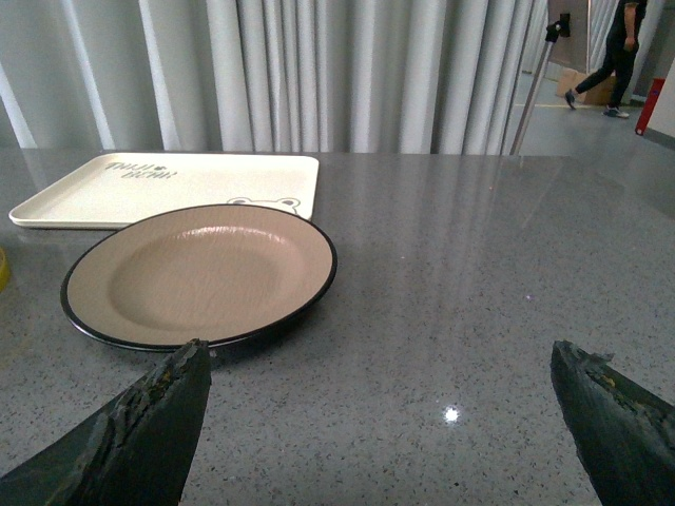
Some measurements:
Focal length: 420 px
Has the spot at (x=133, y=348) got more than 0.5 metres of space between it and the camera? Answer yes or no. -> No
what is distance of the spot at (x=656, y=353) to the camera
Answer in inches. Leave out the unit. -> 13.4
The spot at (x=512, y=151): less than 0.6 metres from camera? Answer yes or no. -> No
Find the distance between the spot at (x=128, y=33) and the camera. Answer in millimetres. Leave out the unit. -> 721
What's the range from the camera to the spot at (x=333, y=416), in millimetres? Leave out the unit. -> 283
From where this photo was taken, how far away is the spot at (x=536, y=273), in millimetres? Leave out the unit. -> 445
